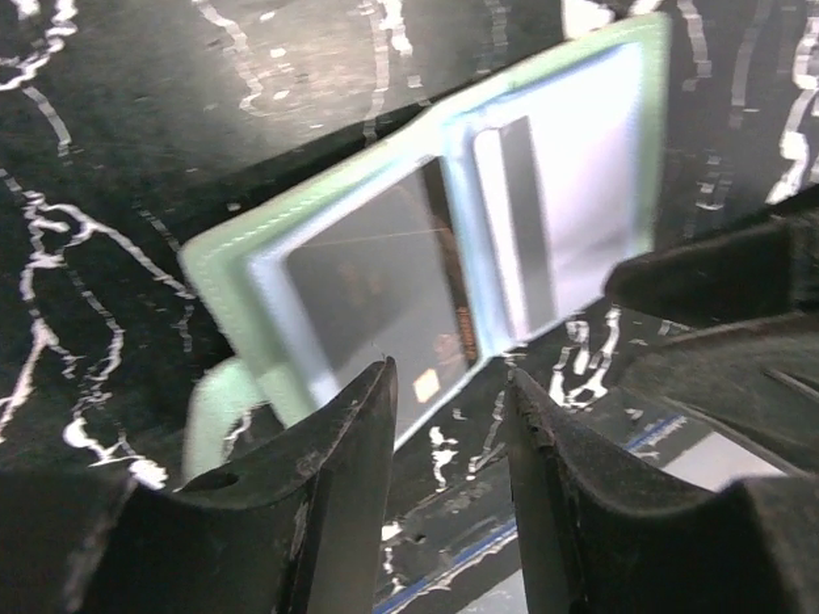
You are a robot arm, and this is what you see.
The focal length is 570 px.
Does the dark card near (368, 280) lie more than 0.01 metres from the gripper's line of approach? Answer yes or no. Yes
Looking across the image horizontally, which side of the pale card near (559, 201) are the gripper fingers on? left
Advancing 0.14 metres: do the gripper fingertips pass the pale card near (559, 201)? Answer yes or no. Yes
